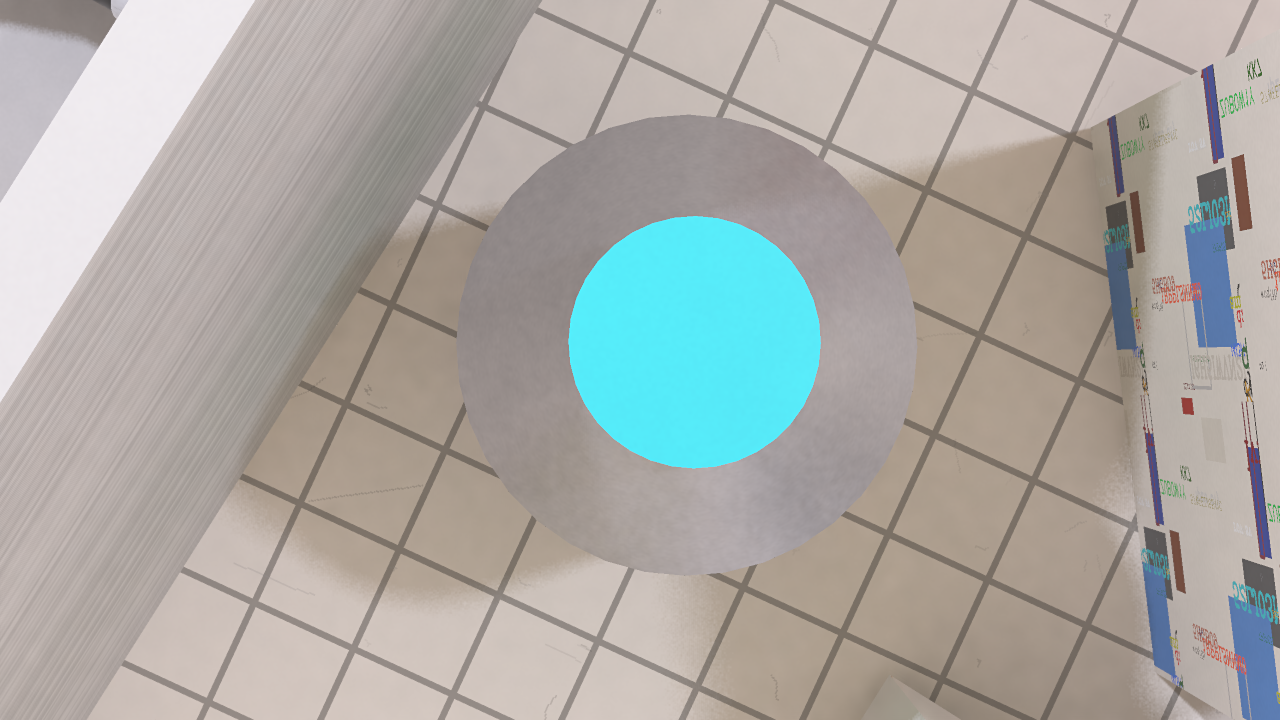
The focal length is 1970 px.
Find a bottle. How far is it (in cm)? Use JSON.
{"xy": [686, 345], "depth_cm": 23.4}
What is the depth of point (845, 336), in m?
0.258
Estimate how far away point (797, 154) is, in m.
0.271
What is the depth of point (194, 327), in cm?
25.4
